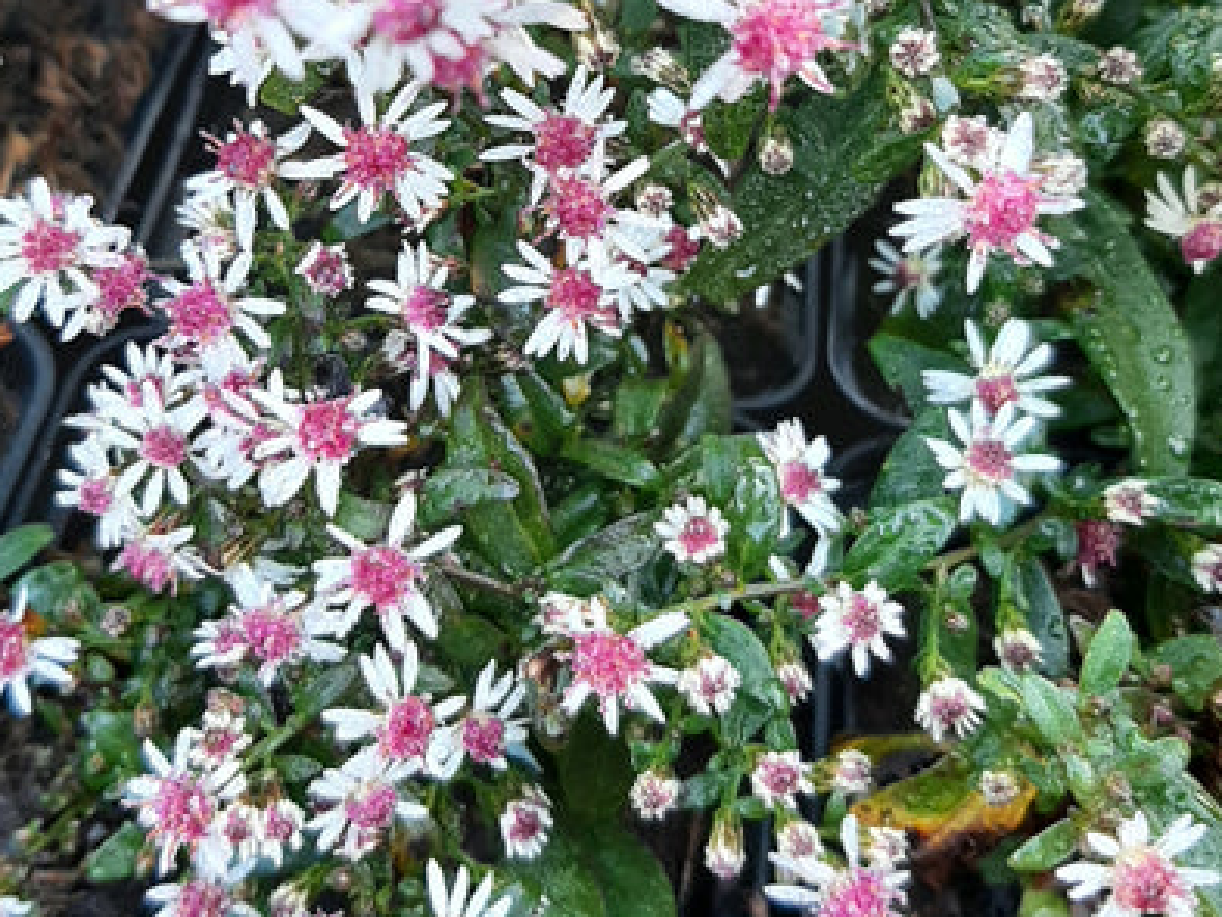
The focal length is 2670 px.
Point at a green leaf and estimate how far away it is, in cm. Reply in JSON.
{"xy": [1133, 337], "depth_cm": 31.7}
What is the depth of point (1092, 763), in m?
0.282
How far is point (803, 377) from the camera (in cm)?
37.0
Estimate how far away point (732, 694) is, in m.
0.289
